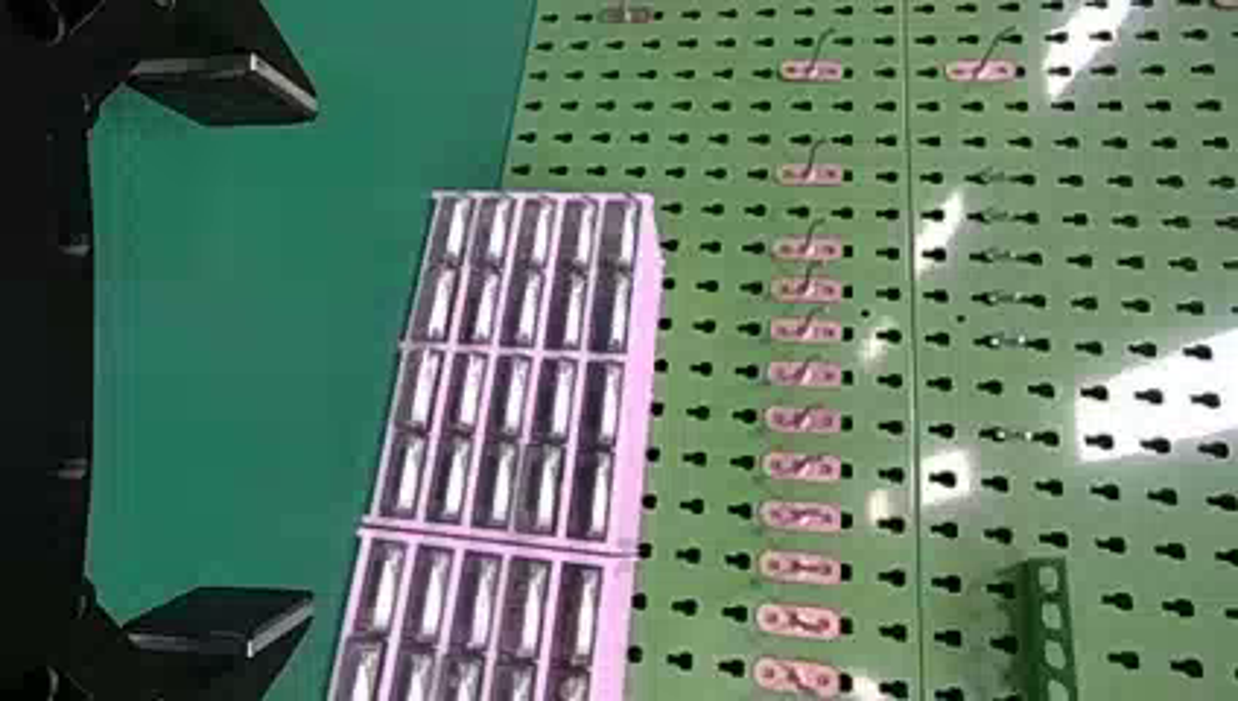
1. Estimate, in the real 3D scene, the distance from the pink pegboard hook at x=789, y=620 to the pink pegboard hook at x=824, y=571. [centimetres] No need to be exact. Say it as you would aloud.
six centimetres
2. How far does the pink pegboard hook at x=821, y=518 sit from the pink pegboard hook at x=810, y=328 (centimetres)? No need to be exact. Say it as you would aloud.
twenty centimetres
